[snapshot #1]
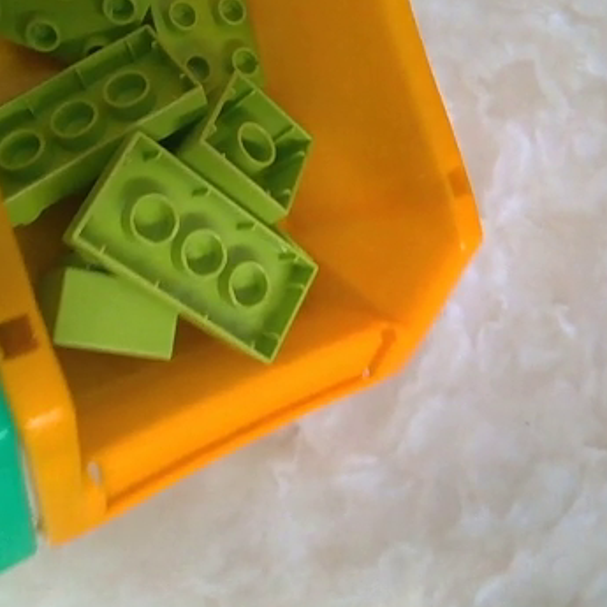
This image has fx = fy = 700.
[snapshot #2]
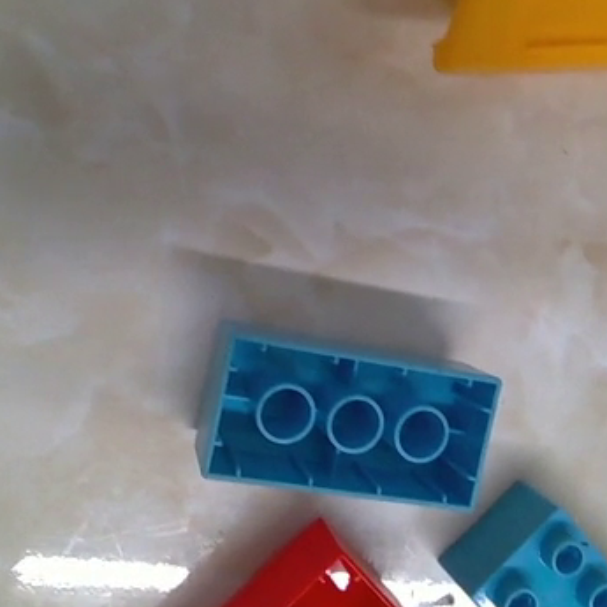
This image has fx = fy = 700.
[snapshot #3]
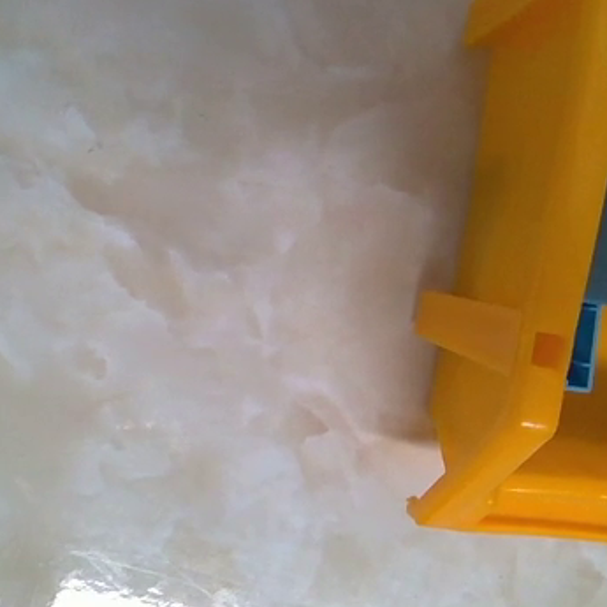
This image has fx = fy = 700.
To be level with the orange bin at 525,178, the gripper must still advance 9.7 cm.
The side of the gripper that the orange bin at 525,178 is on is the right.
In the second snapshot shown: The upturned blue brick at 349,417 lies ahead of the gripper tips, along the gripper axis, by 5.8 cm.
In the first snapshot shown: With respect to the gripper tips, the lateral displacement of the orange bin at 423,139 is 3.5 cm right.
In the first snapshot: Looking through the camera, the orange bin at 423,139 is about 17.7 cm away.
